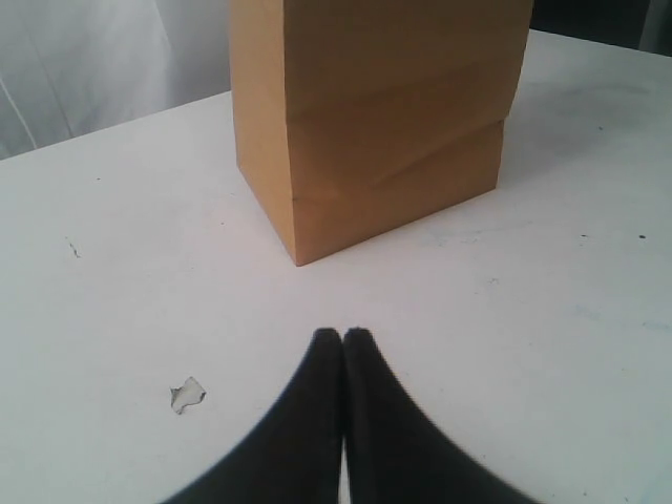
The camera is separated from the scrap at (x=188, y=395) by 32.5 centimeters.
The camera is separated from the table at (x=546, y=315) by 35.2 centimeters.
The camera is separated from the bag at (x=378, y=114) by 35.7 centimeters.
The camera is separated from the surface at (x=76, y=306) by 40.7 centimeters.
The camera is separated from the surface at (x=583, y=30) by 106.7 centimeters.
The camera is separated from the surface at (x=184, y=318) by 38.3 centimeters.
